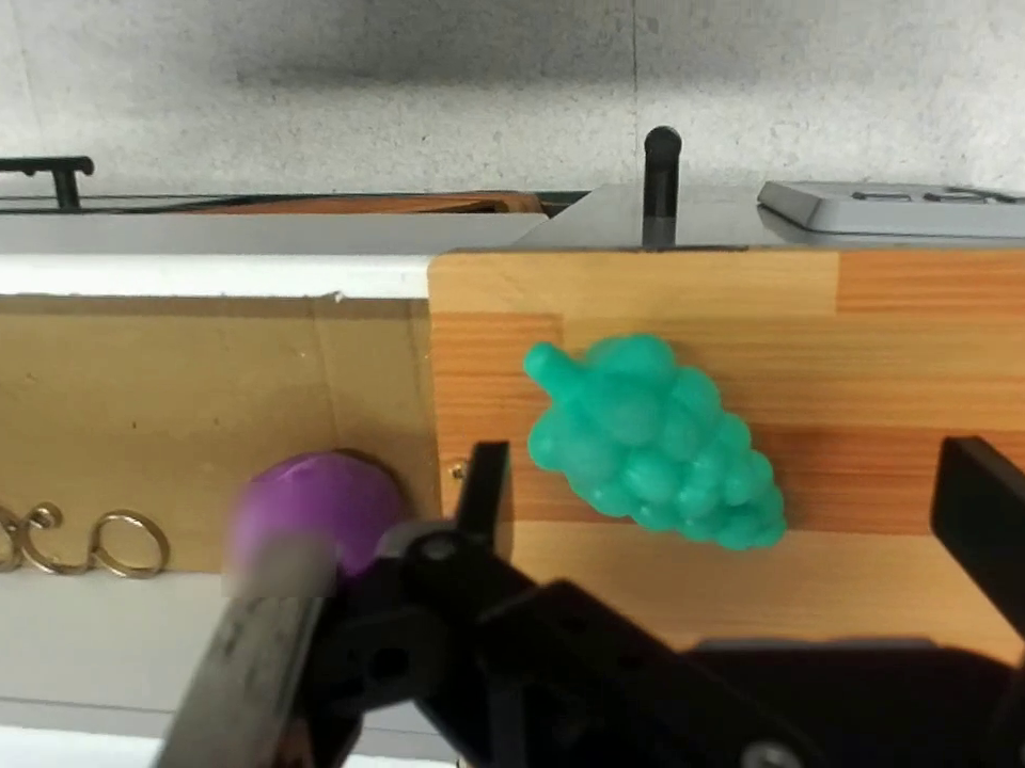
[request] Give me the width of the green grapes, please.
[reply] 42 millimetres
[request] Along whichever side is longest, how long is the green grapes?
[reply] 82 millimetres
[request] Judging from the image, how far is the green grapes at [666, 448] from the wooden counter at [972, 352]?
[reply] 87 millimetres
